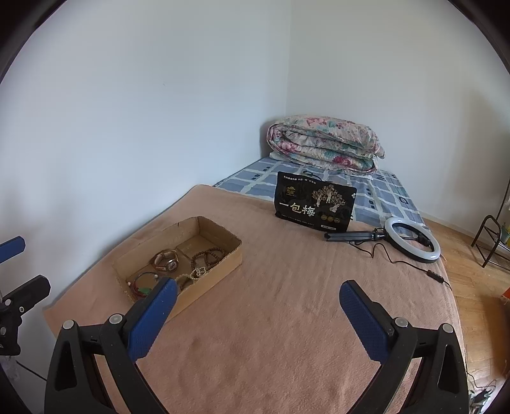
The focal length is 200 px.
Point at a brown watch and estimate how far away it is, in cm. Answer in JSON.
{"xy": [165, 259], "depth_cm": 43.2}
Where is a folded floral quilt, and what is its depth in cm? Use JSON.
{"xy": [325, 147], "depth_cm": 107.9}
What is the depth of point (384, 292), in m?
0.367
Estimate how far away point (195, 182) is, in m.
0.755
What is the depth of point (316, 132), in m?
1.036
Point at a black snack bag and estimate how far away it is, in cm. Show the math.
Position in the image: (314, 202)
Endpoints: (274, 191), (352, 213)
Size in the image = sqrt((352 - 274)^2 + (213 - 191)^2) = 81 px
Actual size ≈ 23.7 cm
Distance = focal length * actual size / size in the image = 200 * 23.7 / 81 = 58.5 cm
